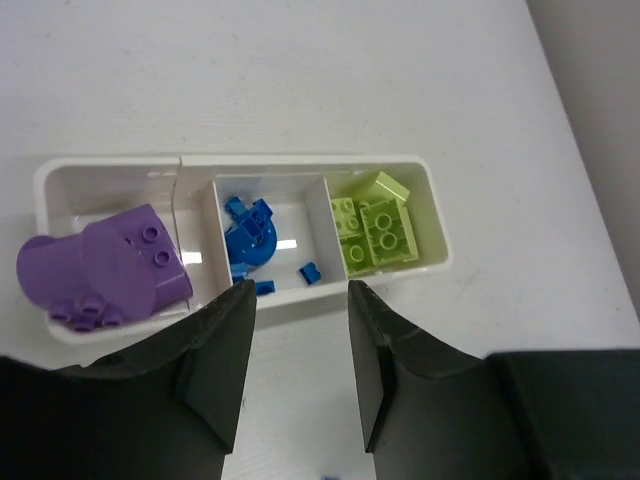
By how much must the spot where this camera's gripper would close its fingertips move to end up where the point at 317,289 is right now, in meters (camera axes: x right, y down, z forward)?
(0.003, 0.012, 0.102)

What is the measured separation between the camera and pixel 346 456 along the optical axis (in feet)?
0.975

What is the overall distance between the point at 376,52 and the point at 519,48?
283 millimetres

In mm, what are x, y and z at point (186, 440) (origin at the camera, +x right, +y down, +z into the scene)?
(-25, 36, 71)

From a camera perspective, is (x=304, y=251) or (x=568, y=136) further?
(x=568, y=136)

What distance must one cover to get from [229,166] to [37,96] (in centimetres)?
14.4

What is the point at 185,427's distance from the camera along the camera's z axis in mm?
71

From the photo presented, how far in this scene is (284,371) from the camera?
0.961ft

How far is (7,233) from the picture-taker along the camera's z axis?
237 millimetres

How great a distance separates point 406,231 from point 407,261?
0.104ft

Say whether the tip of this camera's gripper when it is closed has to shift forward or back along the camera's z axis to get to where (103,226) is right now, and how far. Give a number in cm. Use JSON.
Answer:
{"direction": "forward", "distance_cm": 4.0}

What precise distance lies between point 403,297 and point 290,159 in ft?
0.557

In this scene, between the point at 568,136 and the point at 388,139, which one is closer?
the point at 388,139

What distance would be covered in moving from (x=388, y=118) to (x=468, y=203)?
0.128m

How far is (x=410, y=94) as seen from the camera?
43.2 centimetres

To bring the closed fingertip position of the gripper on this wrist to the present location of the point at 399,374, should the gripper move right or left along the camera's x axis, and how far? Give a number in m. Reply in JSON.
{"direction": "right", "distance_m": 0.019}

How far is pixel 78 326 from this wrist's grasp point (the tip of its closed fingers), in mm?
127

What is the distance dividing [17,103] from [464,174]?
0.406 meters

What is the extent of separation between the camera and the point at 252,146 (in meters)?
0.327

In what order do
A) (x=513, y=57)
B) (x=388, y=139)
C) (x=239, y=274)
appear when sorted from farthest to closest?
(x=513, y=57) > (x=388, y=139) > (x=239, y=274)

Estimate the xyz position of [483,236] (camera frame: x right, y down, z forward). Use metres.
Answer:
(0.177, -0.010, 0.428)

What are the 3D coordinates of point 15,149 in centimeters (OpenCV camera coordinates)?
(-19.8, -6.2, 25.0)

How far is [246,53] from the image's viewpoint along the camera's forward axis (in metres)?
0.348

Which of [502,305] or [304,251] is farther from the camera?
[502,305]

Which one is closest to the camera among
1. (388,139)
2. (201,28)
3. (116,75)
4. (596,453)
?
(596,453)

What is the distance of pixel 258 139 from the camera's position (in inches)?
13.06

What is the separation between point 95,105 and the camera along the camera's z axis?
0.914 ft
